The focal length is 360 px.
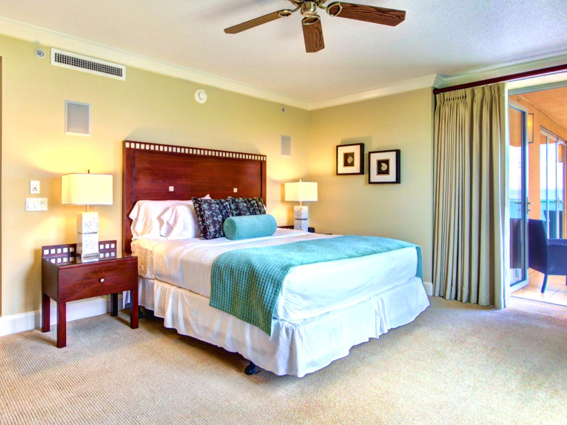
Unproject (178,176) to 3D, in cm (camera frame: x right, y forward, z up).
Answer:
(-122, 413, 42)

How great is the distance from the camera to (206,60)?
3923 millimetres

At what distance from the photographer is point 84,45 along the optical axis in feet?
10.9

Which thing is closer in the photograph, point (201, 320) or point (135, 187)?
point (201, 320)

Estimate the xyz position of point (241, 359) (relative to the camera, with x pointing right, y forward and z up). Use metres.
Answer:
(-0.32, 2.70, -1.09)

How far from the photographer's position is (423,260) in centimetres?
469

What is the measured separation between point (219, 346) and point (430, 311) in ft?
7.76

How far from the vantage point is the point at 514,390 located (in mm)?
2415

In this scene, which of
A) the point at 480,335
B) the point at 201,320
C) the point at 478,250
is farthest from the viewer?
the point at 478,250

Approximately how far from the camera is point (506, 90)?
411 centimetres

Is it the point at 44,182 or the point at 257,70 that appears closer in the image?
the point at 44,182

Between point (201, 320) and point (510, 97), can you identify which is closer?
point (201, 320)

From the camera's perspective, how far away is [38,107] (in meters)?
3.11

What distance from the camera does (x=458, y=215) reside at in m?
4.39

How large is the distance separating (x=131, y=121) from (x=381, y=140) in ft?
10.5

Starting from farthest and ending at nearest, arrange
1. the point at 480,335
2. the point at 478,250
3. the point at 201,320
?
the point at 478,250 > the point at 480,335 > the point at 201,320

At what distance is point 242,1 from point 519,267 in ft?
15.4

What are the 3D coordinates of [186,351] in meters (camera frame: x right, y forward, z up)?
(-0.76, 2.78, -1.08)

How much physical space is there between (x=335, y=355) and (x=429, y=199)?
2.78m

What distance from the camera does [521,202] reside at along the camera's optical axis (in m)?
4.88

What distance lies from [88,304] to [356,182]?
3728 millimetres

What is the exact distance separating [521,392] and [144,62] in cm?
427

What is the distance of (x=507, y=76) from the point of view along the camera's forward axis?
4.10m
